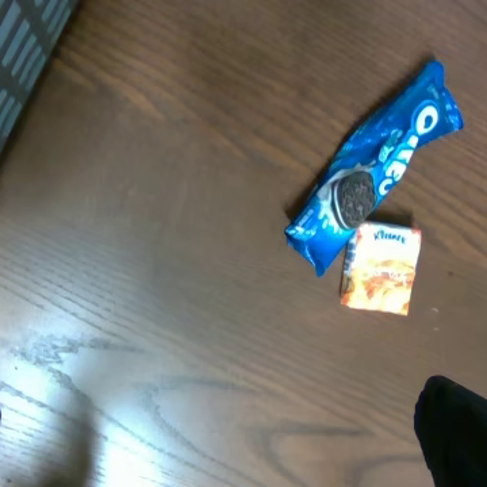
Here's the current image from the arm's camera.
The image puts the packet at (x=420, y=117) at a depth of 33.8cm.
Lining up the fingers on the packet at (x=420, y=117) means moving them 16.7cm right and 1.2cm up.
